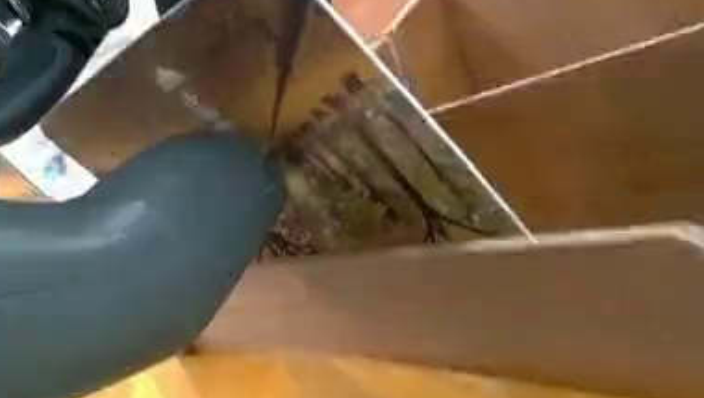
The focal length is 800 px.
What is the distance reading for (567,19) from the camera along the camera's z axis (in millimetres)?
191

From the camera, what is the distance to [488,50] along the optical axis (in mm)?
205

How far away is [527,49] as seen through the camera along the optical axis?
200 mm

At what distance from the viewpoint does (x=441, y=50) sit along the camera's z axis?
7.90 inches
